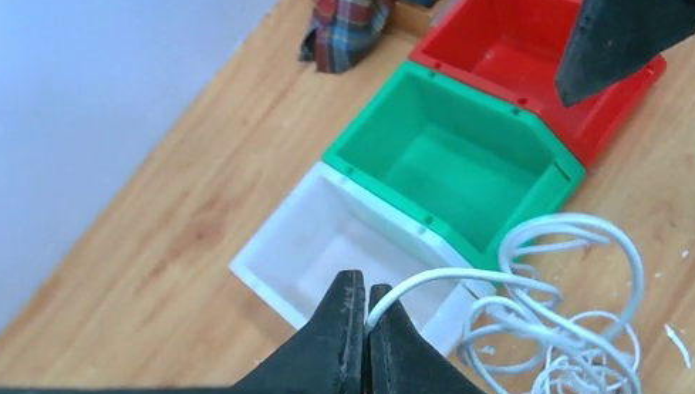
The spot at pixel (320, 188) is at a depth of 0.54m.
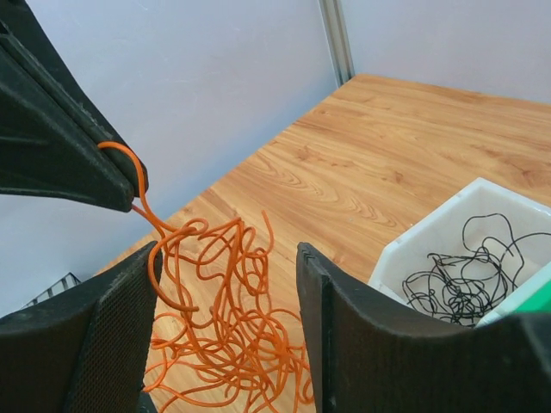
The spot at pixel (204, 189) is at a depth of 0.77m.
